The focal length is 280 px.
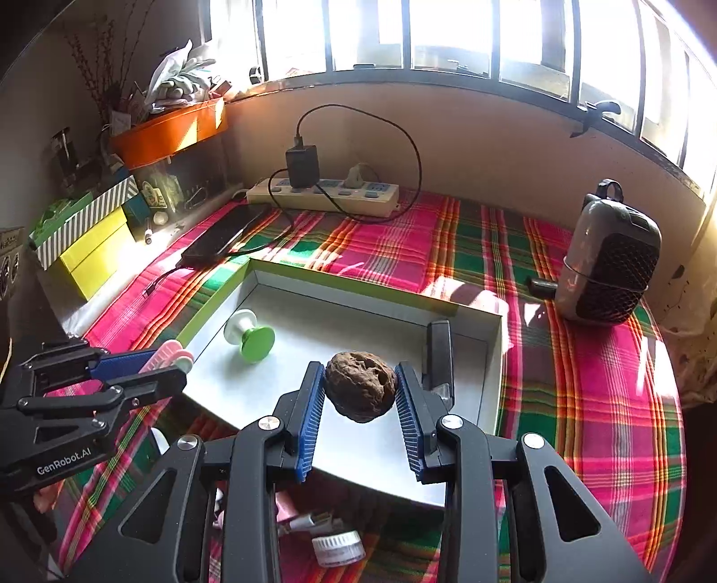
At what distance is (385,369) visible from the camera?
0.107m

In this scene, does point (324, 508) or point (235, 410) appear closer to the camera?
point (324, 508)

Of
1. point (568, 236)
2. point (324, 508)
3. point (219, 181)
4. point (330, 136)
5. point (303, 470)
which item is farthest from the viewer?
point (219, 181)

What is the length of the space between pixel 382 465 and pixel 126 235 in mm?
523

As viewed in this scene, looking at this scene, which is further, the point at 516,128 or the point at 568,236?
the point at 568,236

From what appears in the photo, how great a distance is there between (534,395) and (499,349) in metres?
0.058

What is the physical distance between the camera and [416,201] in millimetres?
424

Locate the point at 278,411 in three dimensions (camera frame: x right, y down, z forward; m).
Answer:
(-0.027, 0.038, 0.086)

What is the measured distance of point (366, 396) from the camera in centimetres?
10.0

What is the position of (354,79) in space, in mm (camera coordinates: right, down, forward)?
(-3, -374, 356)

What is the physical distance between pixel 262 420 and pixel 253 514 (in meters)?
0.036

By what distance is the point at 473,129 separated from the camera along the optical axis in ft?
1.142

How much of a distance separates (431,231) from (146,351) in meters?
0.347

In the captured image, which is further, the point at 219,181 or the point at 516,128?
the point at 219,181

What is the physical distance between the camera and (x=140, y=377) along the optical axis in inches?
4.44

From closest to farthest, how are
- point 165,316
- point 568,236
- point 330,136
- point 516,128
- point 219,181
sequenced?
point 165,316, point 516,128, point 568,236, point 330,136, point 219,181

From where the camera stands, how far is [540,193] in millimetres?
366

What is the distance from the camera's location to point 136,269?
33.9 centimetres

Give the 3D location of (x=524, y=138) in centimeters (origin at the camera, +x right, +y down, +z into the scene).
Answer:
(26.5, -25.6, 32.1)

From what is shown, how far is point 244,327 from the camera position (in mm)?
211

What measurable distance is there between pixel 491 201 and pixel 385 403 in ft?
1.446

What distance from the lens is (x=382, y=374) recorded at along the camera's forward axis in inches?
4.13

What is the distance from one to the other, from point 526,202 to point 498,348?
1.139 ft
